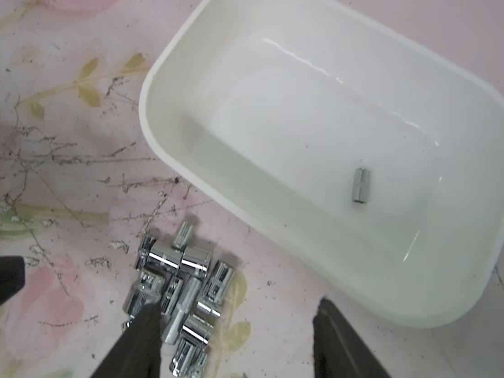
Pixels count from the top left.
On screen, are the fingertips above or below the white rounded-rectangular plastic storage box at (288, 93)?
Below

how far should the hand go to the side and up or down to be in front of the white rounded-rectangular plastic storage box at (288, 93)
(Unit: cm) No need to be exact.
Right 5 cm and up 0 cm

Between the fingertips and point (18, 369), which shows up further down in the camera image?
Point (18, 369)

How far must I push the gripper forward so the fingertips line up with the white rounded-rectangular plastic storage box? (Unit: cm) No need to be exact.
21 cm

